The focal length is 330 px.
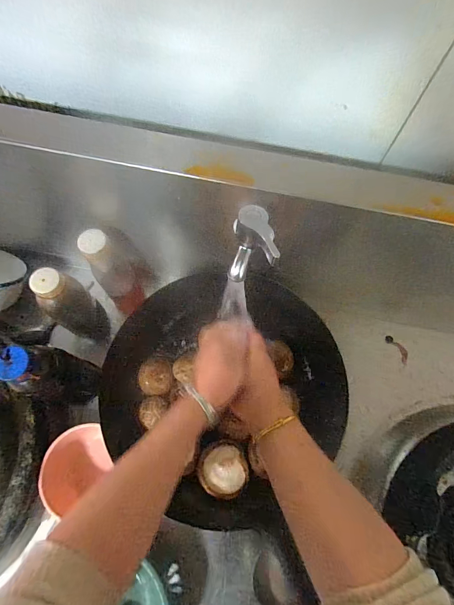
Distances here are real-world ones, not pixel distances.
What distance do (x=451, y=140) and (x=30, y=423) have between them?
1170 millimetres

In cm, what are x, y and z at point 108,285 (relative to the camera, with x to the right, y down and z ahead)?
(-19.3, -2.8, 53.8)

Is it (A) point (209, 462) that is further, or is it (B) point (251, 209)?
(A) point (209, 462)

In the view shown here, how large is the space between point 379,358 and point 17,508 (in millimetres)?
616

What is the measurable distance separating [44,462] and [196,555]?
0.26m

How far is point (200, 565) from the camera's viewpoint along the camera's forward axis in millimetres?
478

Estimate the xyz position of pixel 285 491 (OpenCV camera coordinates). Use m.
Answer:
(0.060, 0.197, 0.344)

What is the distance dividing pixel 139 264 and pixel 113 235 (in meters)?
0.07

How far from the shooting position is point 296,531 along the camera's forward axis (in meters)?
0.33

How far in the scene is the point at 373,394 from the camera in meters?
0.61

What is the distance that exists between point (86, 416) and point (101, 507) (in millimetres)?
263

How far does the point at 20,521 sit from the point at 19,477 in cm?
5.8

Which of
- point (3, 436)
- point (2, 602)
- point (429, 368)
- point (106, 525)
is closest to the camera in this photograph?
point (2, 602)

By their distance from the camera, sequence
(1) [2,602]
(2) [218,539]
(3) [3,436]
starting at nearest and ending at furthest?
(1) [2,602], (3) [3,436], (2) [218,539]

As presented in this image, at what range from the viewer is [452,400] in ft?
1.93

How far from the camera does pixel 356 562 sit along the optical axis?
0.28 meters

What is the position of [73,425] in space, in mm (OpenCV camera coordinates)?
(-235, 189, 508)

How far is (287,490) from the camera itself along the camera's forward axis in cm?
34.1

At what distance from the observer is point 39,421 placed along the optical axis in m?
0.48

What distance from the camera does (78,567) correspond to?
0.26 meters

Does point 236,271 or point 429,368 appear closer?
point 236,271

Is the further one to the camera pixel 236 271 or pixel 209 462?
pixel 209 462

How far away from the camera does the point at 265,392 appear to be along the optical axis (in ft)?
1.31
